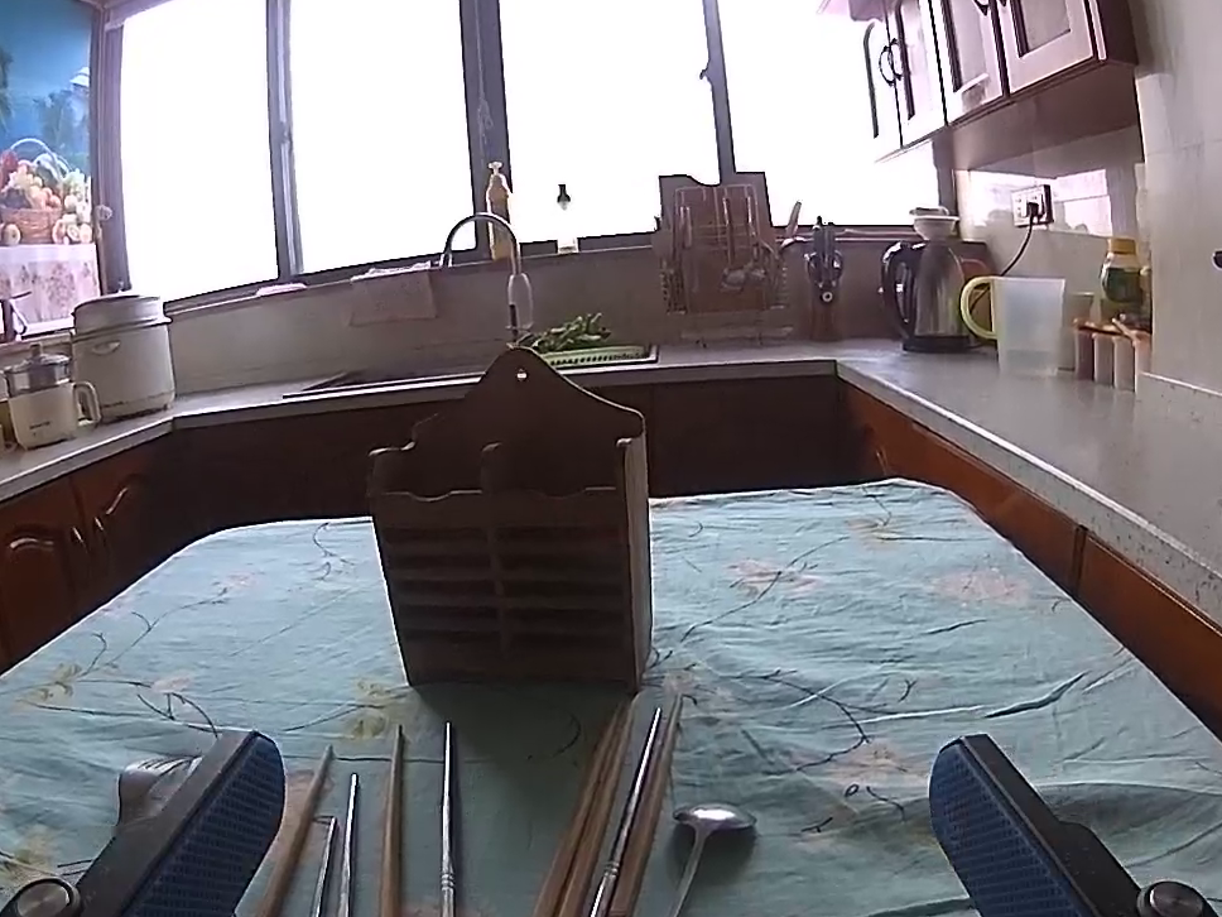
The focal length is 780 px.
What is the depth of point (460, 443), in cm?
43.3
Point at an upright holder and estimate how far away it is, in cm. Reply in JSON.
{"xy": [511, 547], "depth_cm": 38.8}
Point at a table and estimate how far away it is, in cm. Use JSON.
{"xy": [860, 887], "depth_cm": 23.9}
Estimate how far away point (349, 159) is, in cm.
188.0
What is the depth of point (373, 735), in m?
0.366
